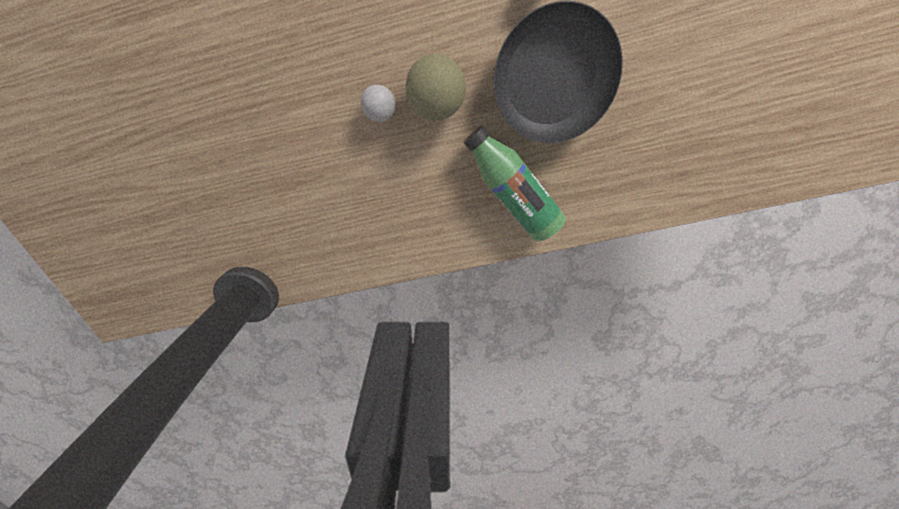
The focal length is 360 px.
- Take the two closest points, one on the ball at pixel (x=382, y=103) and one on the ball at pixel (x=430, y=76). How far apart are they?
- 18 millimetres.
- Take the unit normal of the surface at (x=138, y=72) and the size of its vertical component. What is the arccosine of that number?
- 0°.
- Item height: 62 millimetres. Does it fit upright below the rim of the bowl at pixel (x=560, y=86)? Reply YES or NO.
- NO.
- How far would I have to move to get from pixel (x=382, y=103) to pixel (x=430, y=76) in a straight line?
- 68 millimetres.
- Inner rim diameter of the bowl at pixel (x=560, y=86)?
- 136 millimetres.
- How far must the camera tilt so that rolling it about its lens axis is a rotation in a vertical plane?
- 64°.
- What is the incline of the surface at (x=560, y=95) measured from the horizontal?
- 0°.
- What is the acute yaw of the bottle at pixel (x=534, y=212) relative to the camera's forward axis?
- 42°.
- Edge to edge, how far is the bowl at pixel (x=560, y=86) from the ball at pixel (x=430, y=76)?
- 31 millimetres.
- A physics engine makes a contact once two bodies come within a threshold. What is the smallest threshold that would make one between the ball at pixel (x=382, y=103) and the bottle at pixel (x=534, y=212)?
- 88 millimetres.
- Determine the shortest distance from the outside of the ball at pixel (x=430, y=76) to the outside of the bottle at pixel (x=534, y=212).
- 32 millimetres.
